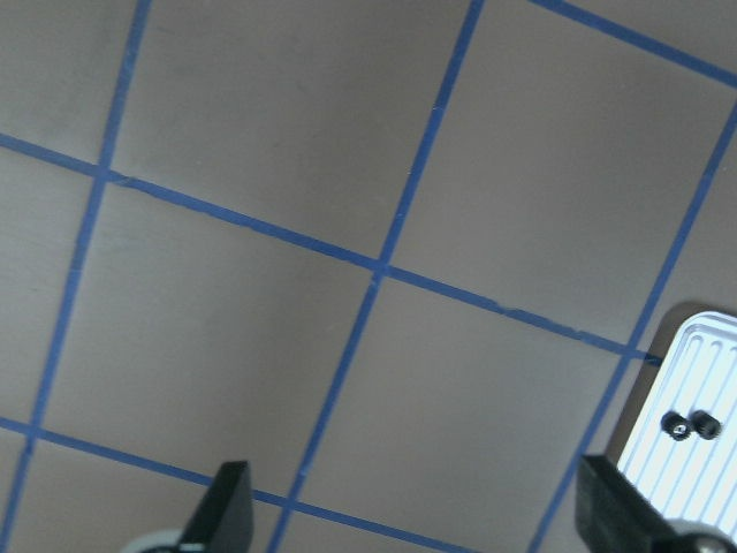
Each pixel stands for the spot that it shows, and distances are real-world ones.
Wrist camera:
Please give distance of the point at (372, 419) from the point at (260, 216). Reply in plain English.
In the real scene, the point at (372, 419) and the point at (260, 216) are separated by 21 centimeters, point to point.
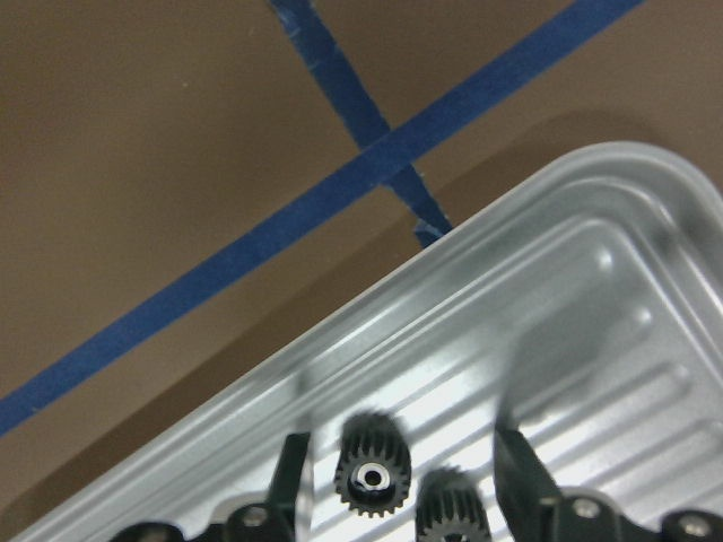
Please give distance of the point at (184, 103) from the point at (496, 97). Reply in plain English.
In the real scene, the point at (184, 103) and the point at (496, 97) are separated by 8 centimeters, point to point.
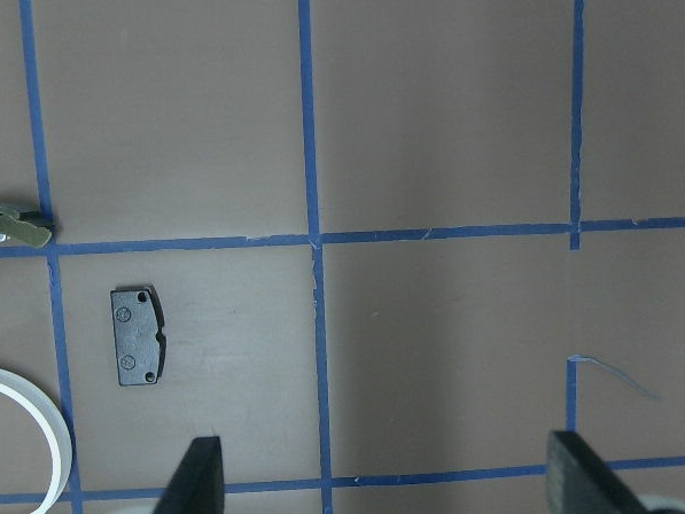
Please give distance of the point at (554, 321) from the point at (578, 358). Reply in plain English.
In the real scene, the point at (554, 321) and the point at (578, 358) are separated by 4 centimeters, point to point.
